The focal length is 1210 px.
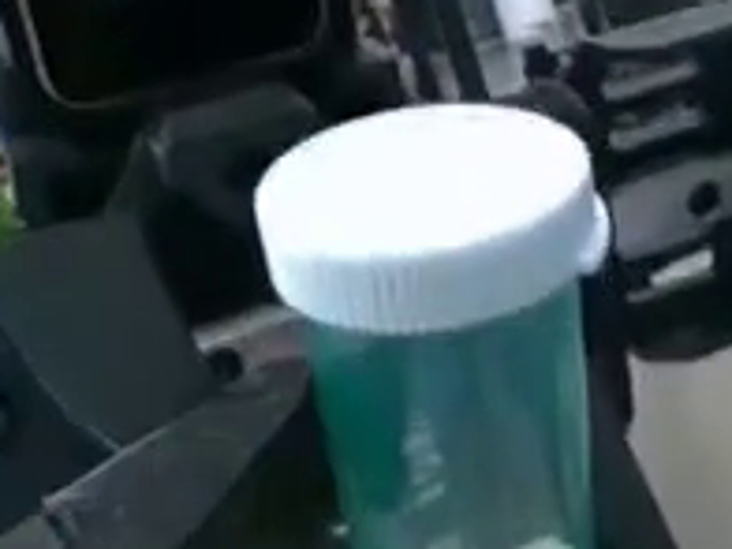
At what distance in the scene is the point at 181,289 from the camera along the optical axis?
18.5 cm

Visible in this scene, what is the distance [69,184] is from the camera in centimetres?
18.4

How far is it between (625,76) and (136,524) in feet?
0.46

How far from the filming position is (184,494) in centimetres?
7.9

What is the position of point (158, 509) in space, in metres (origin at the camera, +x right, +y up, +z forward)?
(-0.013, -0.014, 0.077)

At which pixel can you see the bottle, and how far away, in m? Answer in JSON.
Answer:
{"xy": [461, 506], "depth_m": 0.112}

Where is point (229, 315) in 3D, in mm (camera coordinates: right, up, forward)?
(-20, -6, 187)

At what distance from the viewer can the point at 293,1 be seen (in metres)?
0.19

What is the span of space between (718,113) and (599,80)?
0.072 ft

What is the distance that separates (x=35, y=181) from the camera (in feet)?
0.60

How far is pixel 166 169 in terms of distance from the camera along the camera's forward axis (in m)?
0.18

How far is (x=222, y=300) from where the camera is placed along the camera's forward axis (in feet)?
0.61

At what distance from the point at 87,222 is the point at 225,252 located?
21mm

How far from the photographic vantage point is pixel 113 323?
0.546ft
